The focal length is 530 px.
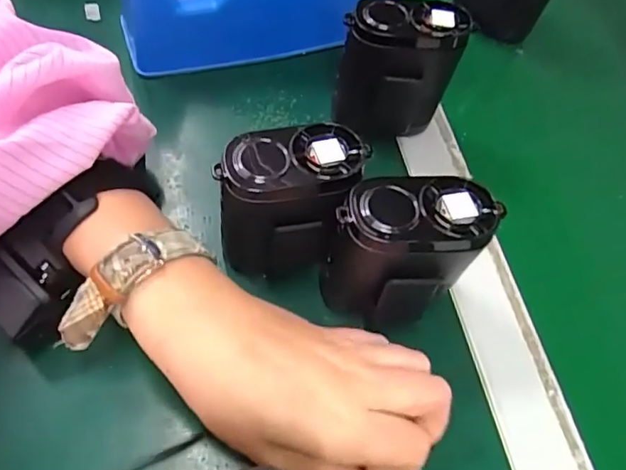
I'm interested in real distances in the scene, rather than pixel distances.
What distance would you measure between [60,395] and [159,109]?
0.706 ft

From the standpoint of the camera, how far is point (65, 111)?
239 mm

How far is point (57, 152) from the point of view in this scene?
22.4 cm

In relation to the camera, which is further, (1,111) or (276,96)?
(276,96)

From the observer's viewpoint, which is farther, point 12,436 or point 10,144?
point 12,436

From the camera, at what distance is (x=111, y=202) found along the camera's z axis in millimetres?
244

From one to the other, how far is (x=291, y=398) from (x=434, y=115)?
229 mm

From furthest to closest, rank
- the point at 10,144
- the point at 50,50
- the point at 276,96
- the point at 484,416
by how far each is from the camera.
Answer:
the point at 276,96, the point at 484,416, the point at 50,50, the point at 10,144

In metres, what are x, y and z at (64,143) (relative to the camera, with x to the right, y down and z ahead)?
(-0.112, -0.041, 0.226)

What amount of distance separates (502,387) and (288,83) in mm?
244

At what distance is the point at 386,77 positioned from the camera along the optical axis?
0.320 meters

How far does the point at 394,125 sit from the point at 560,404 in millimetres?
189

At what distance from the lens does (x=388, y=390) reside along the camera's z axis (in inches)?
9.27

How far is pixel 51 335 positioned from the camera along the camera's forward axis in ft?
0.820

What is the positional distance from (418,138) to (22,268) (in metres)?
0.263

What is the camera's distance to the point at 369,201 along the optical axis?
0.781 ft

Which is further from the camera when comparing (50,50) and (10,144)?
(50,50)

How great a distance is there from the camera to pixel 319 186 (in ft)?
0.787

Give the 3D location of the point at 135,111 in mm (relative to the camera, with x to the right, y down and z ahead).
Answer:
(-90, -63, 258)

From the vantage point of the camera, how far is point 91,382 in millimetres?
254

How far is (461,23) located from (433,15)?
1.7 centimetres

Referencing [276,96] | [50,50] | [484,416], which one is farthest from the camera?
[276,96]

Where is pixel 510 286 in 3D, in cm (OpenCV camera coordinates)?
(11.5, 3.0, 32.7)
